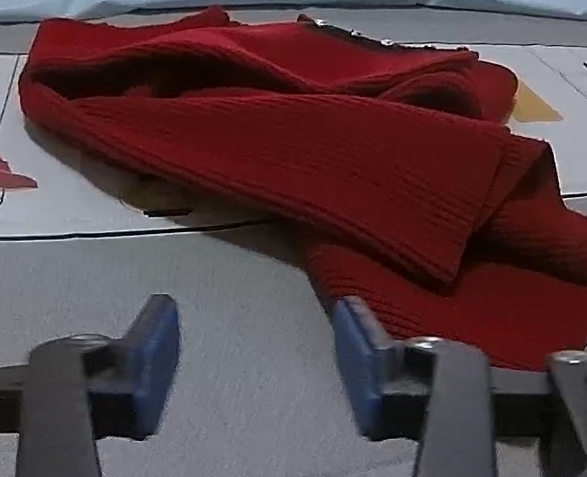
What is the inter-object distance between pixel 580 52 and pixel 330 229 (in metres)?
0.593

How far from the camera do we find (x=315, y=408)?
345 mm

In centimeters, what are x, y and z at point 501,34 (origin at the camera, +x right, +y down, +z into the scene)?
(27.5, -26.0, 81.9)

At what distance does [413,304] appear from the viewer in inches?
14.83

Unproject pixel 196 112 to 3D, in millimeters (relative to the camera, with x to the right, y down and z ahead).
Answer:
(-68, -88, 460)

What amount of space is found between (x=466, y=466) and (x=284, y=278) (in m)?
0.350

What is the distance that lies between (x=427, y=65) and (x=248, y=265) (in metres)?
0.267

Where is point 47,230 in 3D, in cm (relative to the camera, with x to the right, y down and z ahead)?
(-16.6, -0.2, 43.2)

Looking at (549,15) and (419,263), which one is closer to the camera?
(419,263)

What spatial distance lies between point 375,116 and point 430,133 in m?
0.039

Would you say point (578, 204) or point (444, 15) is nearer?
point (578, 204)

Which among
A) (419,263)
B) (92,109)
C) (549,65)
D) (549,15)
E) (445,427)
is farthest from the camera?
(549,15)

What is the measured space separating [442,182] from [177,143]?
0.179 meters

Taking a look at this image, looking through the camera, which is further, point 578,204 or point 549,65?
point 549,65

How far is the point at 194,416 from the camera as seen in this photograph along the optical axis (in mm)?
332

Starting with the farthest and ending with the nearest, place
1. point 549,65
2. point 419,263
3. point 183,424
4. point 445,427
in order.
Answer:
point 549,65, point 419,263, point 183,424, point 445,427

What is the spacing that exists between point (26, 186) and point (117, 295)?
13.7cm

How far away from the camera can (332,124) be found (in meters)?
0.437

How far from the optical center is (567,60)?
770 millimetres

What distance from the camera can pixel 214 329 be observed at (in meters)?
0.382

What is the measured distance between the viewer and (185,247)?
435 millimetres

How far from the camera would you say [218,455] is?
1.031 ft

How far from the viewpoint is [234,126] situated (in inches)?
17.69
